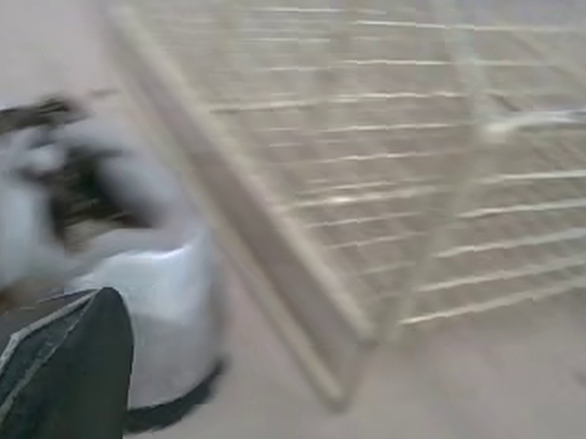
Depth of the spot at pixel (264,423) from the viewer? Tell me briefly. About 208 mm from the camera.
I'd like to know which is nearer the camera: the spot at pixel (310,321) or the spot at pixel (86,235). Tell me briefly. The spot at pixel (86,235), it seems.
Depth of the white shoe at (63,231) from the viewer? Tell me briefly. The camera is 200 mm from the white shoe at (63,231).
